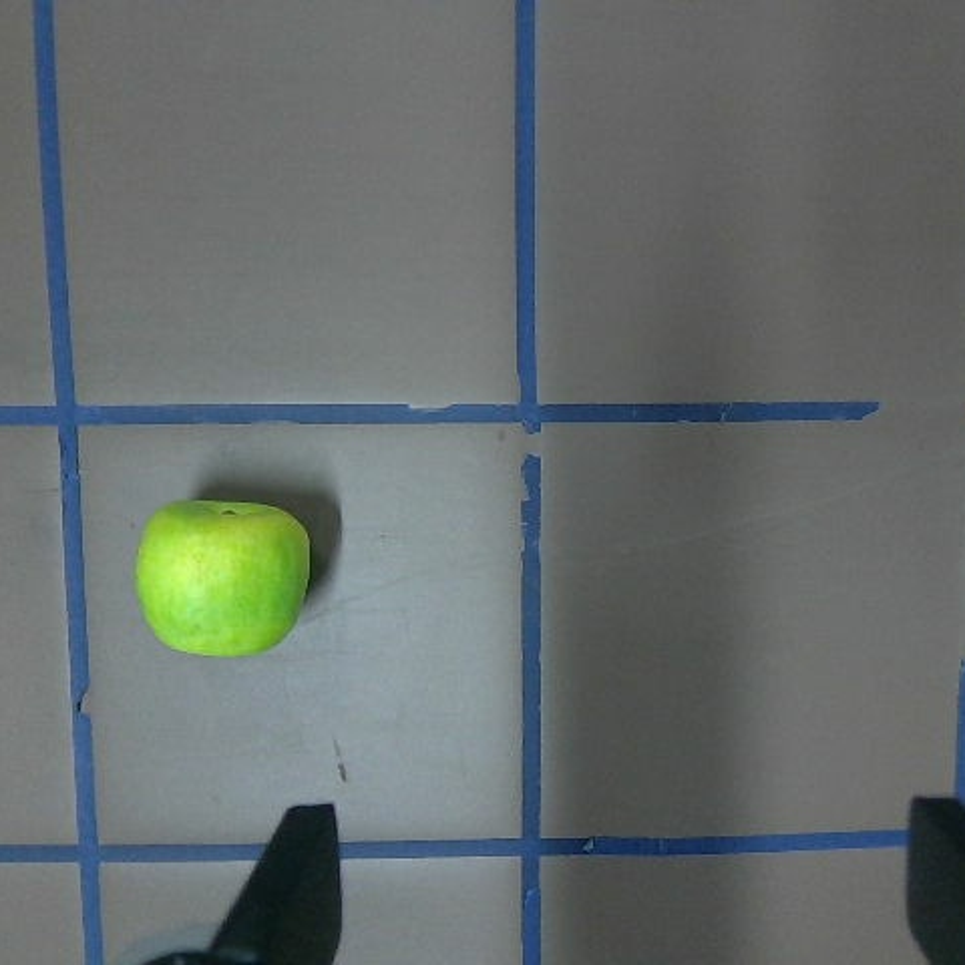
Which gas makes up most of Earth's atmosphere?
Nitrogen
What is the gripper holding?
Nothing
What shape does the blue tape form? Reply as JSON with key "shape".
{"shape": "grid"}
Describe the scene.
A green apple sits on a gray surface marked with strips of blue tape that form a grid. Dark gripper fingers are visible at the bottom edge, and shadows fall across the right side.
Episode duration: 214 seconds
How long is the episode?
The episode lasts 214 seconds.
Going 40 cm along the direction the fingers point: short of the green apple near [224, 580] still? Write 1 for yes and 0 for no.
0
